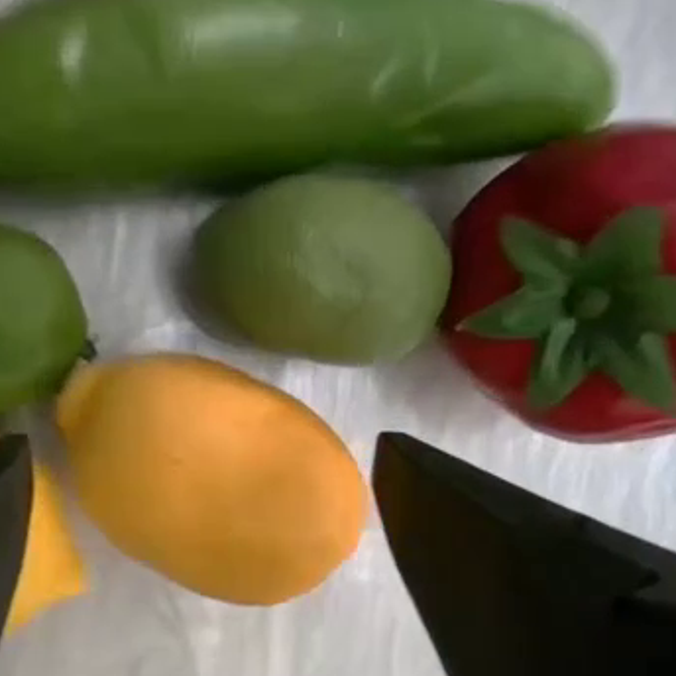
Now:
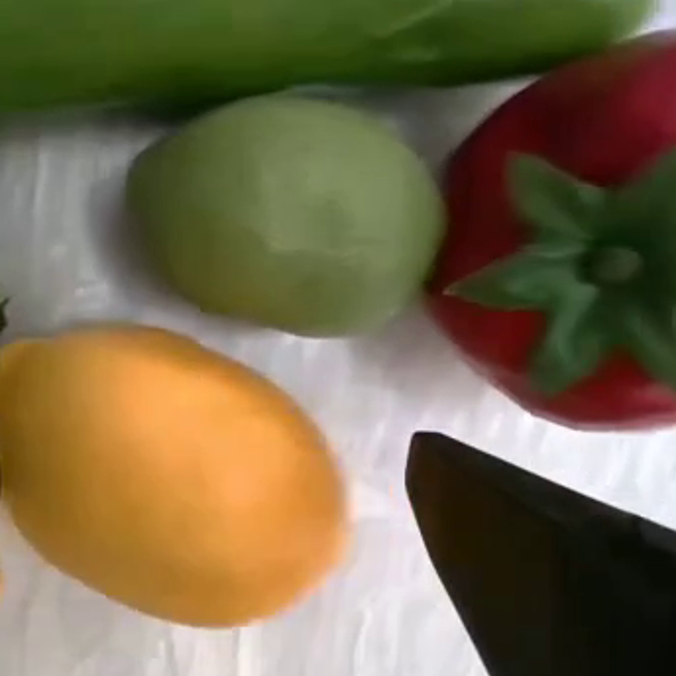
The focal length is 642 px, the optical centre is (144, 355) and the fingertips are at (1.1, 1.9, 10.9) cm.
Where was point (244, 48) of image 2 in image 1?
[289, 137]
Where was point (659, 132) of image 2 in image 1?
[615, 200]
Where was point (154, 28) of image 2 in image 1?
[220, 125]
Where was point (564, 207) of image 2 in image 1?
[547, 258]
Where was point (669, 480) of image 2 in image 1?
[671, 499]
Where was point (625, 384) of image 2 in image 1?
[604, 399]
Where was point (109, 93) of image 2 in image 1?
[183, 173]
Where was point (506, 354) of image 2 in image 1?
[508, 377]
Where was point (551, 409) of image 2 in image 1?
[548, 424]
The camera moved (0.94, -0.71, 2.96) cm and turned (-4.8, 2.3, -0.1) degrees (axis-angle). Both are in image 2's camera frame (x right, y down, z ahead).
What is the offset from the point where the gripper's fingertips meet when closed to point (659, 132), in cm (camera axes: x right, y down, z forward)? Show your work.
In image 1: (615, 200)
Lens distortion: small
Without the rotation = (615, 200) rotated by (4.8, -2.3, 0.1) degrees = (587, 148)
Shift in x = 587 − 659 = -72 px
Pixels from centre = 587 − 144 = 443 px
Depth = (focal length × move right − pixels from centre × move ahead) / shift = (642 × 0.94 − 443 × 2.96) / (-72) = (603.48 − 1311.28) / (-72) = -707.8 / (-72) = 9.8 cm
Right of the camera ≈ 8.0 cm
Down from the camera ≈ -3.5 cm
From the fingertips = (right, down, depth) − fingertips = (8.0, -3.5, 9.8) − (1.1, 1.9, 10.9) = (6.9, -5.4, -1.1) cm
Is that point where the fingertips would close? no
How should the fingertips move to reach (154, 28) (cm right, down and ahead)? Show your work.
In image 1: (220, 125)
Lens distortion: small
Without the rotation = (220, 125) rotated by (4.8, -2.3, 0.1) degrees = (197, 63)
Shift in x = 197 − 154 = 43 px
Pixels from centre = 197 − 144 = 53 px
Depth = (focal length × move right − pixels from centre × move ahead) / shift = (642 × 0.94 − 53 × 2.96) / 43 = (603.48 − 156.88) / 43 = 446.6 / 43 = 10.4 cm
Right of the camera = (x − centre x) × depth / focal length = (154 − 144) × 10.4 / 642 = 0.2 cm
Down from the camera = (y − centre y) × depth / focal length = (28 − 355) × 10.4 / 642 = -5.3 cm
From the fingertips = (right, down, depth) − fingertips = (0.2, -5.3, 10.4) − (1.1, 1.9, 10.9) = (-0.9, -7.2, -0.5) cm
Is that point where the fingertips would close? no
